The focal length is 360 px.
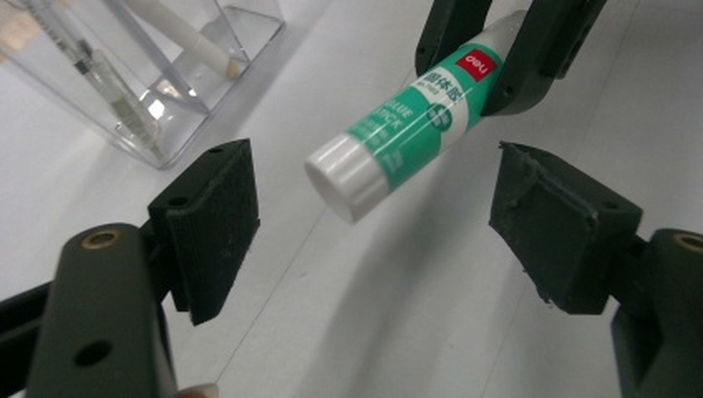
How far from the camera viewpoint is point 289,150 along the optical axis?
0.193 m

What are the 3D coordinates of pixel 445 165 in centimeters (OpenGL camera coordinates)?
(4.5, 1.7, -17.3)

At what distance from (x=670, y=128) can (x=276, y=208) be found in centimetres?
18.6

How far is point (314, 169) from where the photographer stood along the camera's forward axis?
0.107m

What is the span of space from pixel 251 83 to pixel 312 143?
0.208ft

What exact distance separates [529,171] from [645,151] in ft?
0.361

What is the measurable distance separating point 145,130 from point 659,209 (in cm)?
24.0

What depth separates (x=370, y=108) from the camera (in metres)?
0.195

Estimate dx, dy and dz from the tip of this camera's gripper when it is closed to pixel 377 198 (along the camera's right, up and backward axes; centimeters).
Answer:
(0.3, -0.4, -0.2)

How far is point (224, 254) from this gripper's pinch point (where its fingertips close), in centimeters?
4.5

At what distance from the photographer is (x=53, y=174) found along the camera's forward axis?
0.712 ft

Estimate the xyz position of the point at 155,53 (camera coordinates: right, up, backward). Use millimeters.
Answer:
(-93, 69, -169)

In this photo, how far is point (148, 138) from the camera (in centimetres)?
19.2

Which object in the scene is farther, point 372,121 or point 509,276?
point 509,276

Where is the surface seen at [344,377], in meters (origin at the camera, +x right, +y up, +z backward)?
(-0.003, -0.070, -0.141)

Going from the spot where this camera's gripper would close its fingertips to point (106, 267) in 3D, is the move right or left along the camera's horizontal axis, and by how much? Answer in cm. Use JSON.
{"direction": "left", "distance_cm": 5.0}

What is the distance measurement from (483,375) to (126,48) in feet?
0.657

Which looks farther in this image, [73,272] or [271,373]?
[271,373]

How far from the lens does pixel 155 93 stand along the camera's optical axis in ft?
0.589

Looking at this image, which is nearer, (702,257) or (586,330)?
(702,257)

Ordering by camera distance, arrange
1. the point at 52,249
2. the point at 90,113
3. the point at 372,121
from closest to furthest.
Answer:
1. the point at 372,121
2. the point at 90,113
3. the point at 52,249

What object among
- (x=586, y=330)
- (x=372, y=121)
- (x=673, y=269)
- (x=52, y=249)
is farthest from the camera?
(x=52, y=249)

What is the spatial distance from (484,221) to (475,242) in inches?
0.44

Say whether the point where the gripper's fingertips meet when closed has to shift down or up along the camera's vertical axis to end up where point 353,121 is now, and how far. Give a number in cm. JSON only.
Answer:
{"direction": "up", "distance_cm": 3.7}

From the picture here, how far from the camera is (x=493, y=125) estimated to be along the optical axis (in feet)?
0.583

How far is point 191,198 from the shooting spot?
7.8 centimetres

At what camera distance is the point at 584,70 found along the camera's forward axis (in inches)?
7.17
